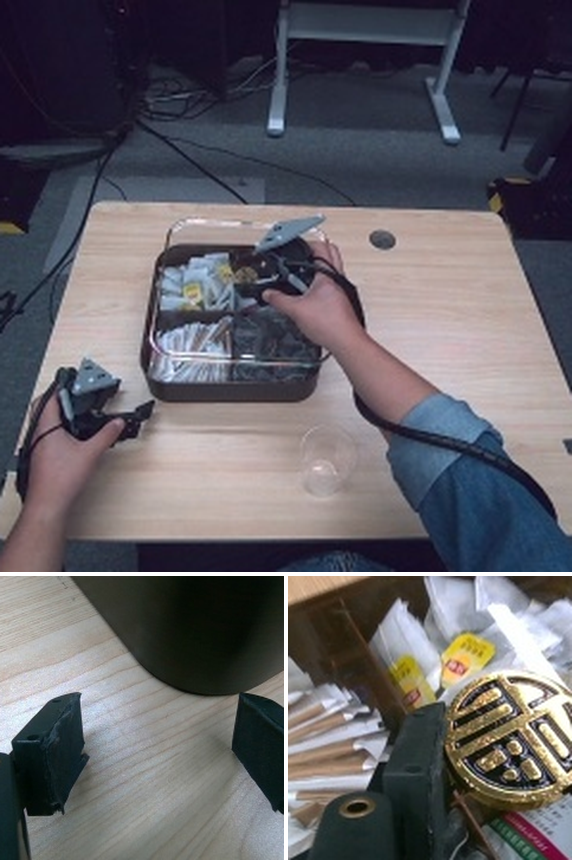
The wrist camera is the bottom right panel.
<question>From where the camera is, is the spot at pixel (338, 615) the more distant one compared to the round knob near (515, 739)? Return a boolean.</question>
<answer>True</answer>
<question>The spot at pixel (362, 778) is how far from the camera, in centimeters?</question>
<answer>Close to 17.6 cm.</answer>
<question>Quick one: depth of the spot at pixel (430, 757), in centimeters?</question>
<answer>It's about 7.7 cm away.</answer>
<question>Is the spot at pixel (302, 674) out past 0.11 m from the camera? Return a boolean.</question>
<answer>True</answer>
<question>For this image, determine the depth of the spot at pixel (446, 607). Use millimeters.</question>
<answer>227 mm or so.</answer>
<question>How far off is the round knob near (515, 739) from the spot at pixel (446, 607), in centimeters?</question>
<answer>Close to 15.2 cm.</answer>
